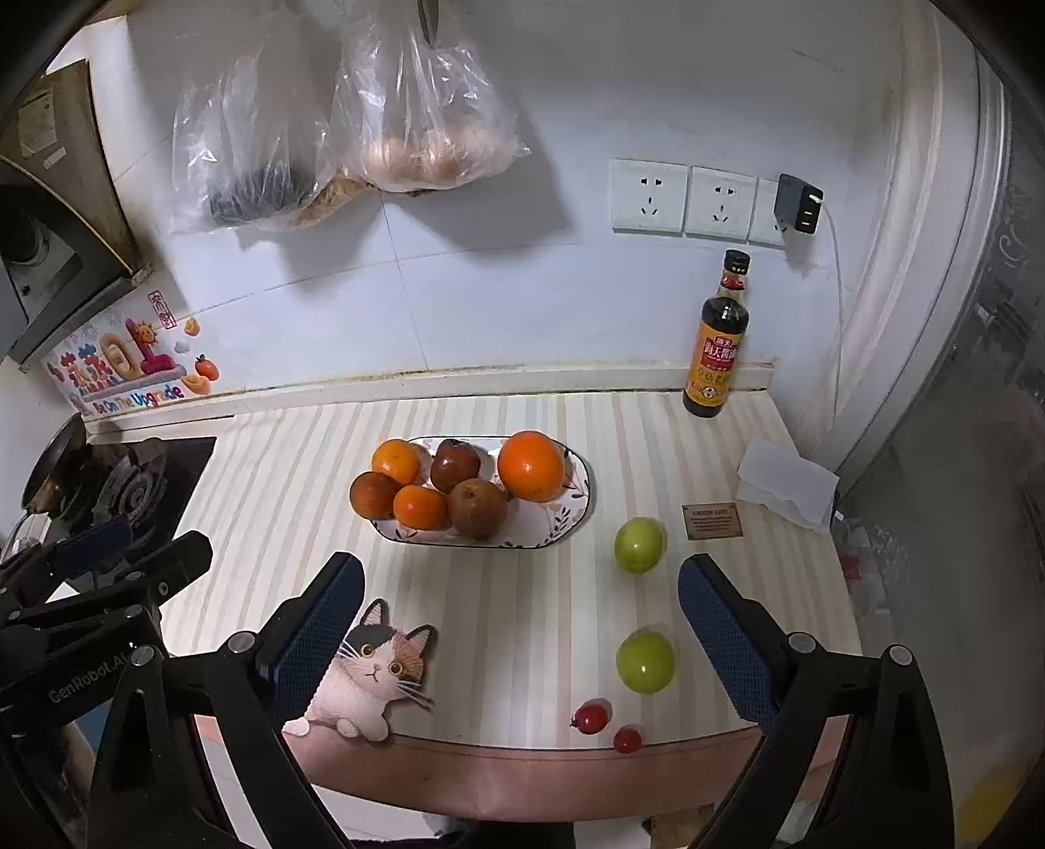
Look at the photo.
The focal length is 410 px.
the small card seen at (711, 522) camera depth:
44.7 cm.
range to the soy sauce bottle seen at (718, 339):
45.3 cm.
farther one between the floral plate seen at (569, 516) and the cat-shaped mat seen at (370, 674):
The floral plate.
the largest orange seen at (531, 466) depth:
43.3 cm.
